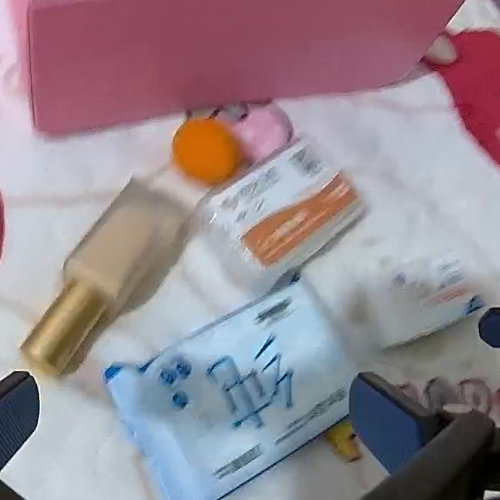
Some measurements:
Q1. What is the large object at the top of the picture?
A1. It is a pink box or container.

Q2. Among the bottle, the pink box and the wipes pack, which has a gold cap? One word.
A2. Bottle

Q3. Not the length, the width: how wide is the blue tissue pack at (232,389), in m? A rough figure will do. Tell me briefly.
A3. It's about 0.08 m across.

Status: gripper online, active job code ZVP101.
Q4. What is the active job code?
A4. ZVP101

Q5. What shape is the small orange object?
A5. Round, like a ball

